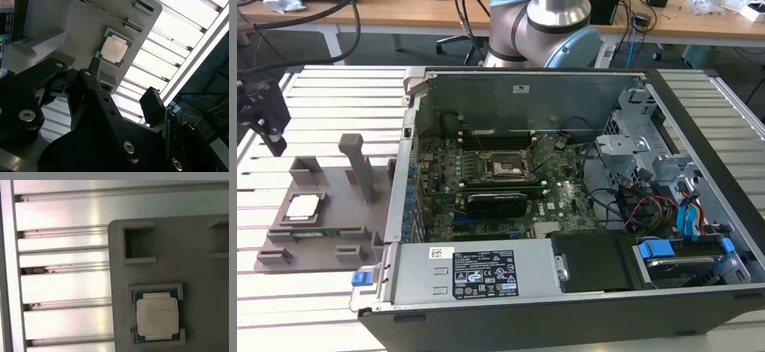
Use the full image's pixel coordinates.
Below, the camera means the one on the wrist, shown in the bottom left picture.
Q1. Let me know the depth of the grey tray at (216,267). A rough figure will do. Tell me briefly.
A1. Depth: 29 centimeters.

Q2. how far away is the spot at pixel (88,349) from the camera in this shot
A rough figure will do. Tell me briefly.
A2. Estimated at 31 centimeters.

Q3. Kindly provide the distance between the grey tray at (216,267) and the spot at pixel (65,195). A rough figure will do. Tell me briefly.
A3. About 18 centimeters.

